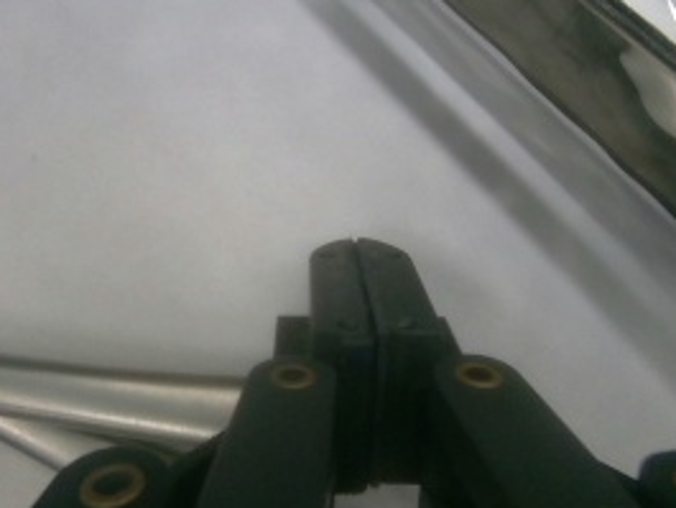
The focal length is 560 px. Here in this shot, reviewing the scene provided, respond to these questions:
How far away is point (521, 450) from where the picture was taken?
0.193 feet

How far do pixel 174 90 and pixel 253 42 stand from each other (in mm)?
22

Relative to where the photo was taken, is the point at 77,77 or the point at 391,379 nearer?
the point at 391,379

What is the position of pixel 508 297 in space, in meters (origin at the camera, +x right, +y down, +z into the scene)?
(0.034, 0.009, 0.113)

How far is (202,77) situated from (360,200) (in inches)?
1.91

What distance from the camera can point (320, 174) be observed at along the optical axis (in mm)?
121

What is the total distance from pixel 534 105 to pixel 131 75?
0.094 metres

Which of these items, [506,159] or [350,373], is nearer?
[350,373]

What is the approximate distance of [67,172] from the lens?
0.123 metres

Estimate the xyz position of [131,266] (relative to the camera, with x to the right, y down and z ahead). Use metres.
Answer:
(-0.044, 0.003, 0.116)

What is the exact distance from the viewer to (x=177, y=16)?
0.134 metres

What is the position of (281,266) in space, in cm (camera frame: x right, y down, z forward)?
(-1.2, 0.3, 11.6)

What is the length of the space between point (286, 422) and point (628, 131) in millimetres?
88

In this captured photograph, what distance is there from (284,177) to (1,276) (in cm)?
6.6

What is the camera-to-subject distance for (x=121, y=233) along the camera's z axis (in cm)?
11.9

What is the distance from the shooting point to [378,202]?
119 millimetres

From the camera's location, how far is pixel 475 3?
120 millimetres

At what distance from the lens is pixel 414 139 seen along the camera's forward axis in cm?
12.3

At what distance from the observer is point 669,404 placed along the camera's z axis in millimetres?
106

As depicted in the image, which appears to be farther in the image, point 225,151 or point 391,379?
point 225,151

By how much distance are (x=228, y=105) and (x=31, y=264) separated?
5.6 cm
